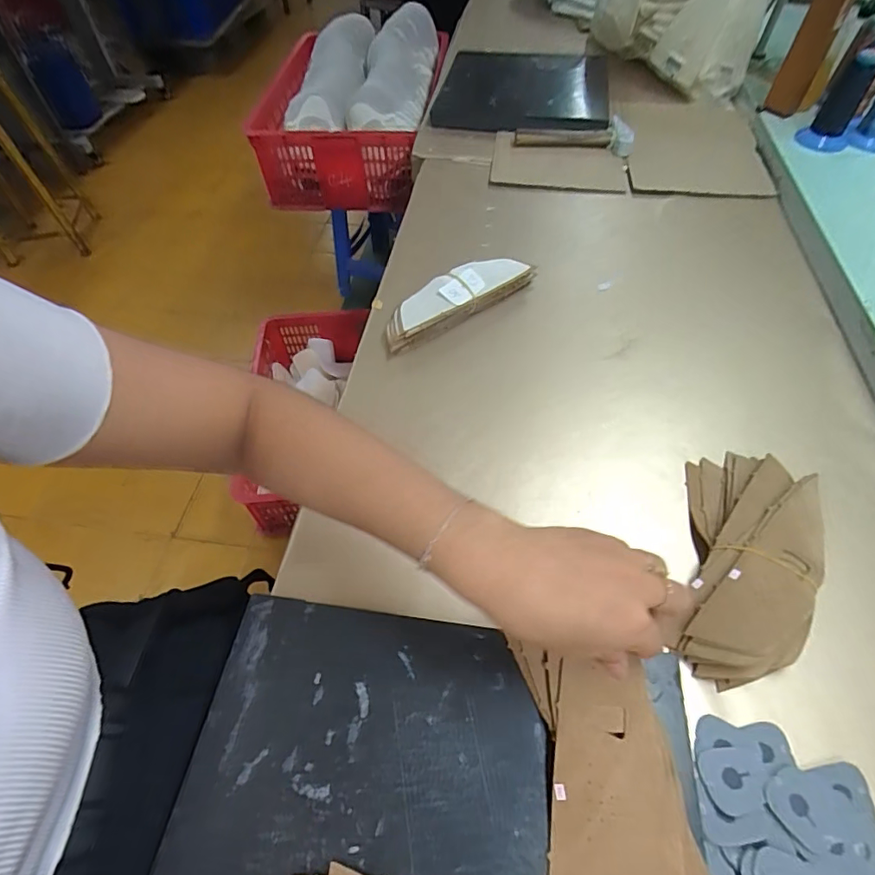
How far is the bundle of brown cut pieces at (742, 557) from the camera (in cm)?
37.5
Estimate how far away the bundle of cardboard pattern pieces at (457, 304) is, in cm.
56.0
